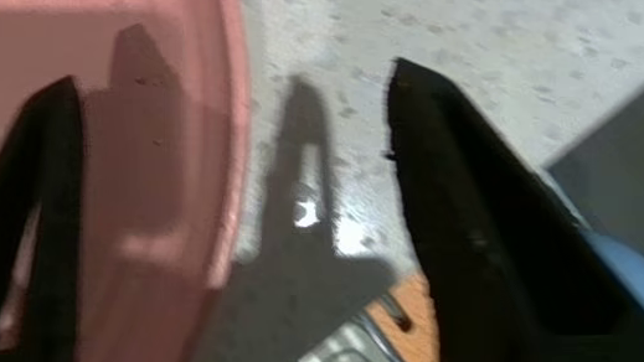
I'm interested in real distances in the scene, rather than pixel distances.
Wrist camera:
### The spot at pixel (209, 260) and the spot at pixel (101, 118): distance?
Approximately 1.5 in

### Say which is nearer to the lens: the spot at pixel (545, 24) or the spot at pixel (122, 164).
The spot at pixel (122, 164)

### Who's closer to the camera, the spot at pixel (209, 260) or the spot at pixel (263, 269)?
The spot at pixel (209, 260)

### I want to know how far the spot at pixel (643, 53) is from the camera.
Approximately 7.6 in

### depth from camera for the spot at pixel (397, 256)
Approximately 7.2 in

### Measure the spot at pixel (545, 24) to the spot at pixel (643, 53), straight line.
Approximately 0.9 in

### How far is the spot at pixel (101, 118) from me, looking through this camera?
Approximately 6.5 in

### Please estimate how far the spot at pixel (263, 269) lies from the spot at pixel (397, 256).
Approximately 1.2 in

